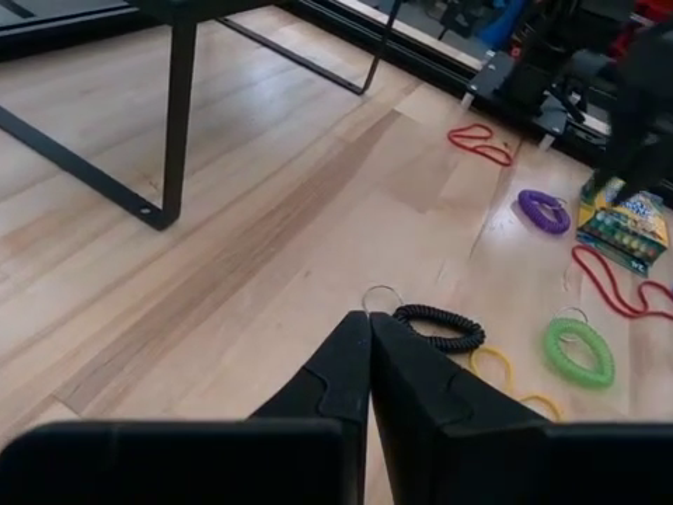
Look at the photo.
How far away does the yellow crayon box near (624, 229) sit from the point where this was shot?

416mm

Estimate depth: the spot at (648, 310).

375mm

The spot at (327, 75) vs the spot at (379, 470), which is nearer the lens?

The spot at (379, 470)

